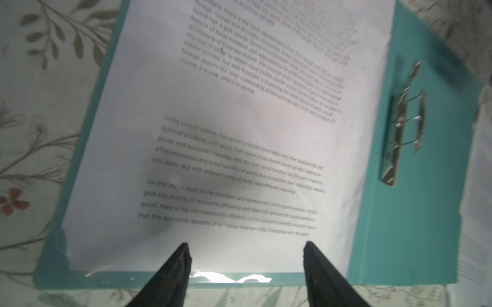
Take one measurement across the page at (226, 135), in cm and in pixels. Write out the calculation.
Real span ≈ 23.5 cm
Opposite edges: (89, 134), (371, 137)
Apparent span = √((371 - 89)² + (137 - 134)²) = 282 px
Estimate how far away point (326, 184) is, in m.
0.160
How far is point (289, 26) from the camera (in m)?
0.142
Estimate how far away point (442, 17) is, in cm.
24.2
